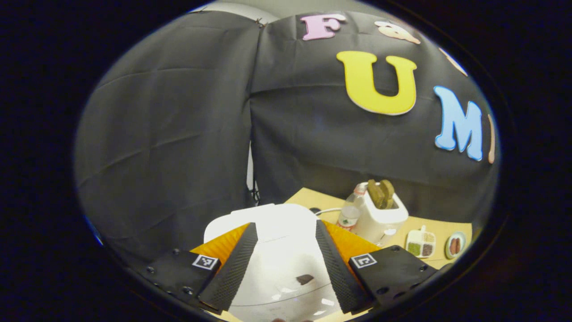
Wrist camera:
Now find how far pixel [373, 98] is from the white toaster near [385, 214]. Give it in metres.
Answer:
Approximately 0.440 metres.
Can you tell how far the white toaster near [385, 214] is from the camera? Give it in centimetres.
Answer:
Approximately 30.4 centimetres.
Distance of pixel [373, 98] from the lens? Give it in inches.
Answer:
Approximately 15.3 inches.
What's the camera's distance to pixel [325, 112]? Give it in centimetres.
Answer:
Approximately 51.6 centimetres.
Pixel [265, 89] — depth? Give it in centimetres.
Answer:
Approximately 62.1 centimetres.
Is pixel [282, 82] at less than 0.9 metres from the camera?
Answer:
Yes.
